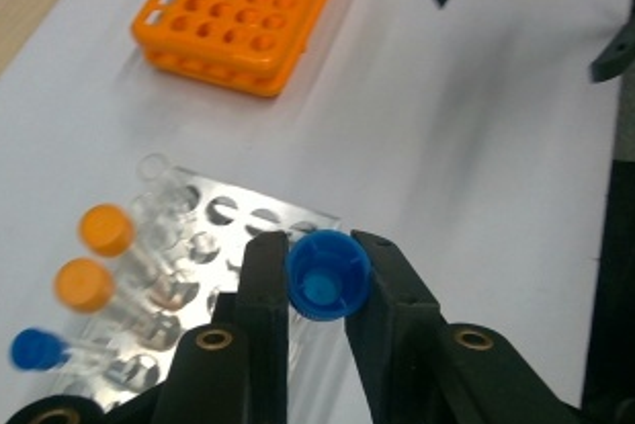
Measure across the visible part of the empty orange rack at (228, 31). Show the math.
Actual size: about 13.1 cm
Opposite edges: (140, 46), (306, 46)
Apparent size = 306 - 140 = 166 px
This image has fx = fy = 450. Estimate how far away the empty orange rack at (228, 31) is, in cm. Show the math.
Depth = focal length * actual size / apparent size = 450 * 13.1 / 166 = 35.5 cm
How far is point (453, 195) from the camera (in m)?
0.321
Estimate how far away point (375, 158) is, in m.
0.336
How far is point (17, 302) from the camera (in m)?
0.309
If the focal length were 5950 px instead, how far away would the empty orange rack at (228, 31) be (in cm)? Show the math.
Depth = focal length * actual size / apparent size = 5950 * 13.1 / 166 = 469.5 cm
